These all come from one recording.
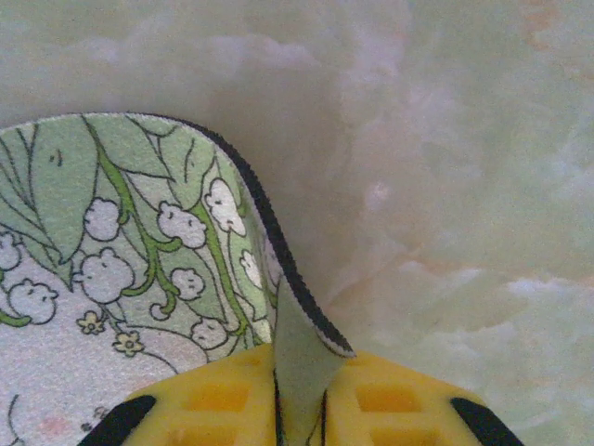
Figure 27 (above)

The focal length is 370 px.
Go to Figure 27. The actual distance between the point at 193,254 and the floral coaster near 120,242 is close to 1.7 cm.
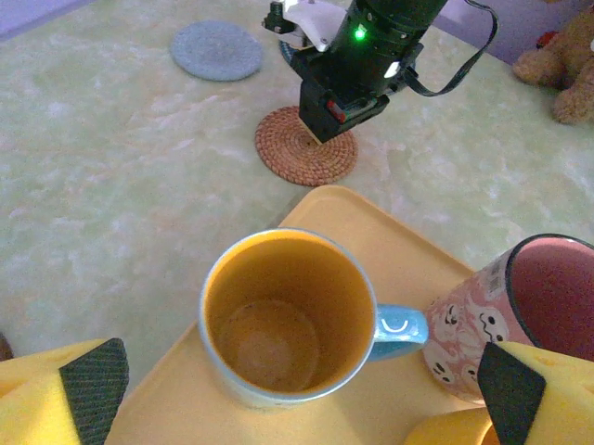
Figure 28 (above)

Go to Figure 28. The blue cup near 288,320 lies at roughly 27.6 cm from the camera.
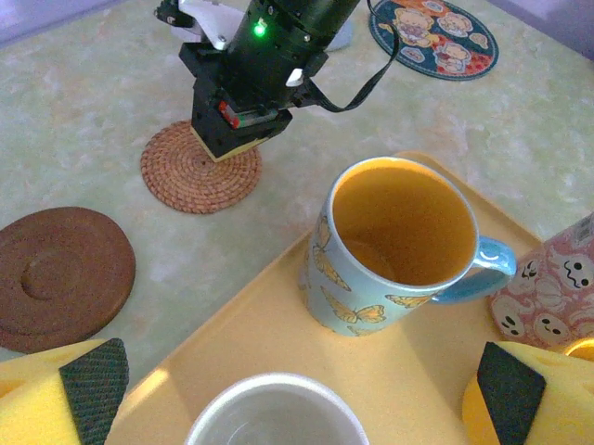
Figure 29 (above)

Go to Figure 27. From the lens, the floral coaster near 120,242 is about 8.5 cm away.
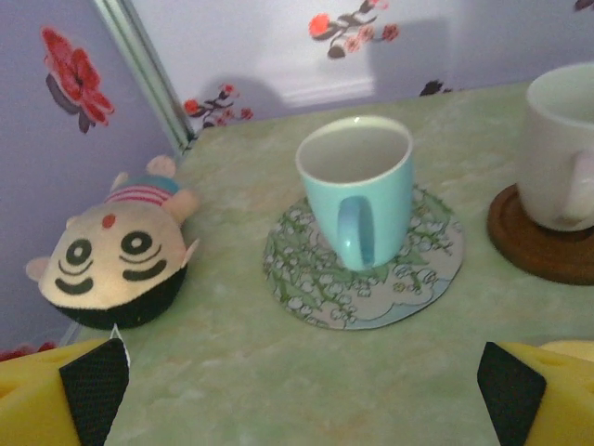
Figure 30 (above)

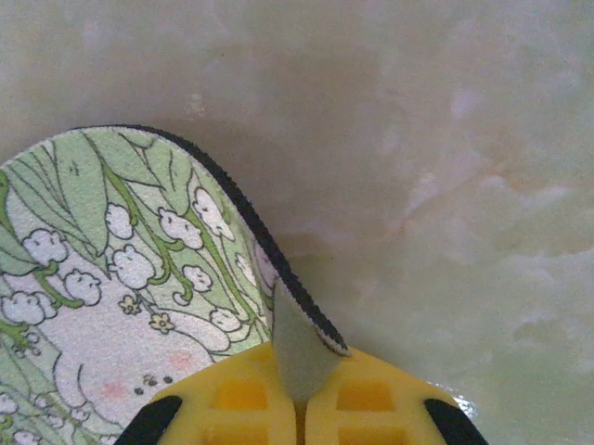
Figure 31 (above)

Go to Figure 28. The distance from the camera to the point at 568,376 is 6.9 cm.
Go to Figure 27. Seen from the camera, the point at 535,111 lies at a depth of 8.4 cm.
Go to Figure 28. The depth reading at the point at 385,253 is 32.8 cm.
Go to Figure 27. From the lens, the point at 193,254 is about 8.6 cm away.
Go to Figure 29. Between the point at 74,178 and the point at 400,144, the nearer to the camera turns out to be the point at 74,178.
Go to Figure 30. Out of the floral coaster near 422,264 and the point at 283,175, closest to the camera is the floral coaster near 422,264.
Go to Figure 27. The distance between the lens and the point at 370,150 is 8.4 cm.
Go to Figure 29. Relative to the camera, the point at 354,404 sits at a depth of 25.5 cm.
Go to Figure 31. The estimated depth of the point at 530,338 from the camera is 10.3 cm.
